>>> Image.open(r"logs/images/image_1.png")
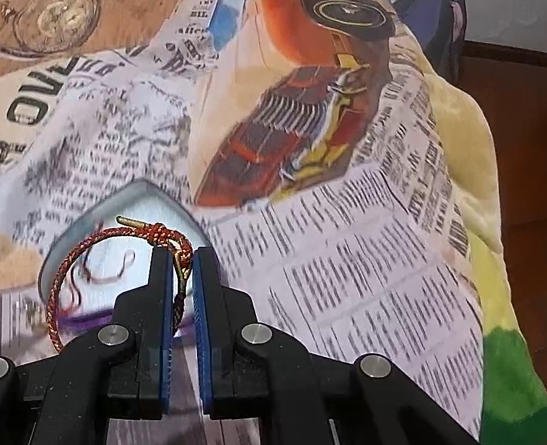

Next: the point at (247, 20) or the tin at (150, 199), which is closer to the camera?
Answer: the tin at (150, 199)
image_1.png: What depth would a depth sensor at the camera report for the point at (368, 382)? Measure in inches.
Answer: 2.9 inches
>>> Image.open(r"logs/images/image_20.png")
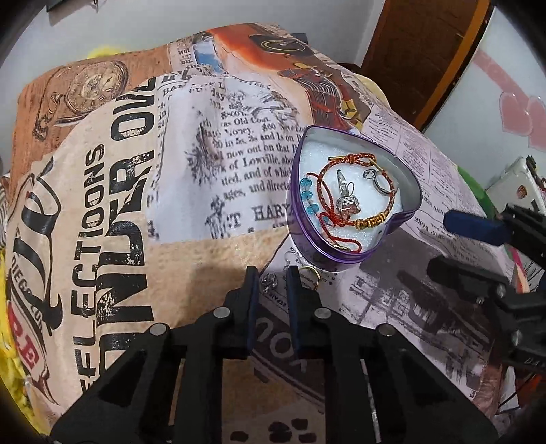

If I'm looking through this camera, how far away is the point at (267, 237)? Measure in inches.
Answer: 5.3 inches
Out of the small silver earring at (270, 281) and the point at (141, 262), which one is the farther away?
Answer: the small silver earring at (270, 281)
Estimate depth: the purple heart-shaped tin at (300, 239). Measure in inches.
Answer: 5.1 inches
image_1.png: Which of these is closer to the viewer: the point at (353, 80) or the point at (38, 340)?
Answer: the point at (38, 340)
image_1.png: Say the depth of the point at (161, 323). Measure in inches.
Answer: 3.3 inches
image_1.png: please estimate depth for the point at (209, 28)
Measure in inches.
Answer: 19.7 inches
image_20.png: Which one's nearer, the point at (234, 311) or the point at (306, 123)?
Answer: the point at (234, 311)
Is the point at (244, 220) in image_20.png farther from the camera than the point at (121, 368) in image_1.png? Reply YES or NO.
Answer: YES
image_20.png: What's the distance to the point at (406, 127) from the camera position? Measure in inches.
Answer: 8.8 inches
